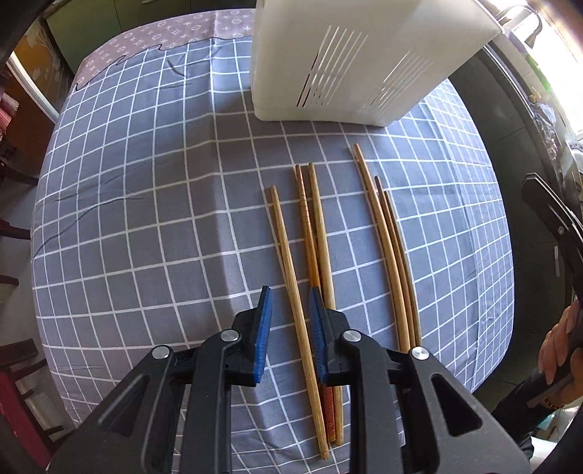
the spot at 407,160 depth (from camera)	19 centimetres
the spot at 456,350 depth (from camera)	17 centimetres
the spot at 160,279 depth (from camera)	13 centimetres
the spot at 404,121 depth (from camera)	20 centimetres
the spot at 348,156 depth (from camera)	17 centimetres
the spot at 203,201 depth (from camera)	14 centimetres
